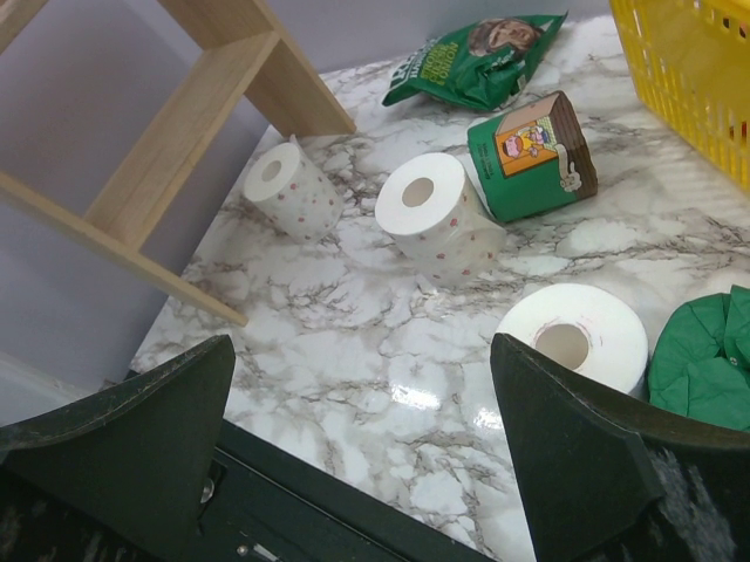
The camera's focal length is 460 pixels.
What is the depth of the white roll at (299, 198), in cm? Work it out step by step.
Physical size: about 15.0 cm
Edges: (259, 158), (329, 229)
Size in pixels = sqrt((329 - 259)^2 + (229 - 158)^2) = 100 px
Distance from the camera = focal length * physical size / size in pixels = 460 * 15.0 / 100 = 69.0 cm
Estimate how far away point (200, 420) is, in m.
0.119
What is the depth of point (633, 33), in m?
0.445
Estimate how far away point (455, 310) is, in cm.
53.4
